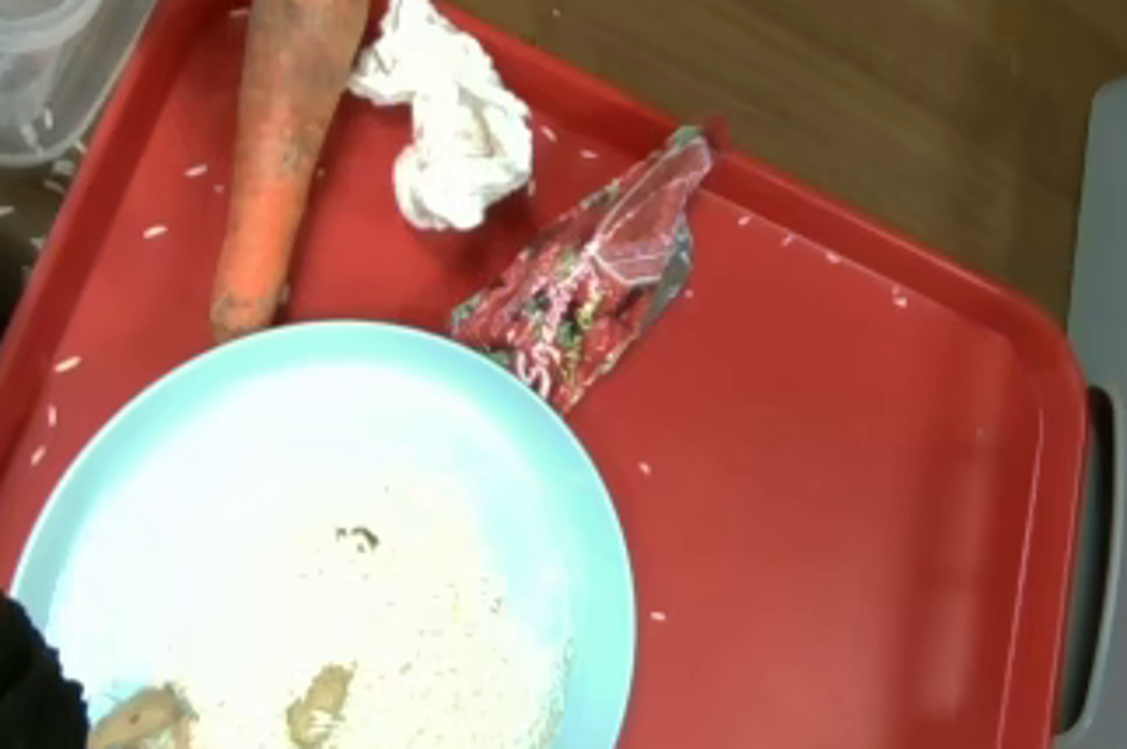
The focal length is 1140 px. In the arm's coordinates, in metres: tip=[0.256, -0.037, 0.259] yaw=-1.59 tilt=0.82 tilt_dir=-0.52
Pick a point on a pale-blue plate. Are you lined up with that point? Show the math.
Pale-blue plate: at (358, 390)
Going straight down, the gripper lands at: (194, 591)
Gap right in the picture ≈ 0.043 m
Gap up in the picture ≈ 0.061 m
Picture right, in the arm's axes = (cos(yaw), sin(yaw)) = (cos(-1.59), sin(-1.59)) = (-0.019, -1.000)
Picture up, in the arm's axes = (-sin(yaw), cos(yaw)) = (1.000, -0.019)
Move = gap right · picture right + gap up · picture up = 0.043 · (-0.019, -1.000) + 0.061 · (1.000, -0.019) = (0.060, -0.044) m
New position = tip + move = (0.256, -0.037) + (0.060, -0.044) = (0.316, -0.081) m
Distance to move = √(0.060² + (-0.044)²) = 0.074 m
Lined up (within 0.02 m)? 0.074 ≥ 0.02, so no
